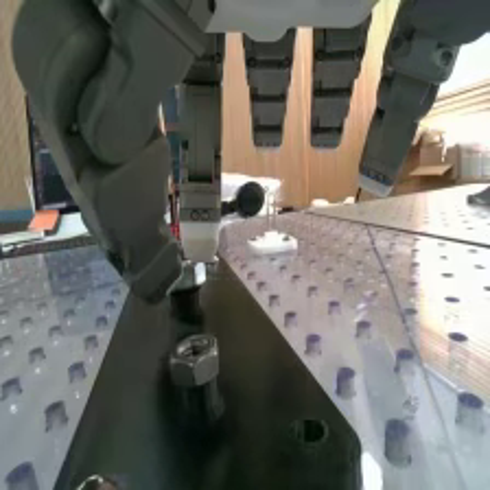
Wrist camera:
How far from the camera would you say the larger nut at <195, 362> is (centimeters)? Format: JSON
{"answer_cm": 7.8}
Not the length, the width: how wide is the larger nut at <195, 362> (centimeters)? Format: JSON
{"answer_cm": 1.2}
